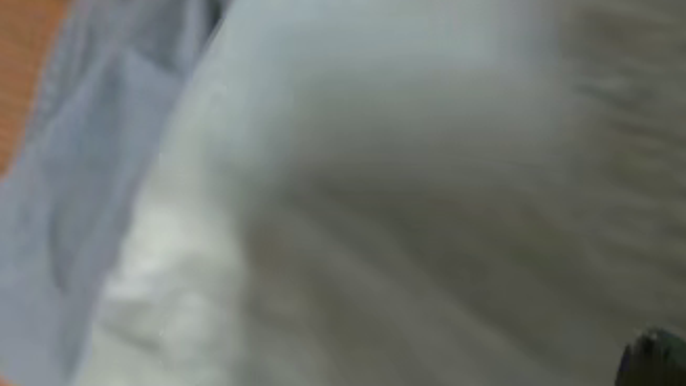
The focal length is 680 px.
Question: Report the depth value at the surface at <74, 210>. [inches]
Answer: 9.5

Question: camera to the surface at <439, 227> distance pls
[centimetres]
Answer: 21.3

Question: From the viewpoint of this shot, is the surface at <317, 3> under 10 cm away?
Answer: no

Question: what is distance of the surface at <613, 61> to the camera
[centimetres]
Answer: 21.4

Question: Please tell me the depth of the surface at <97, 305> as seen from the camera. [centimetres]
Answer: 22.5

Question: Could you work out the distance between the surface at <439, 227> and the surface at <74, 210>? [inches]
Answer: 5.1

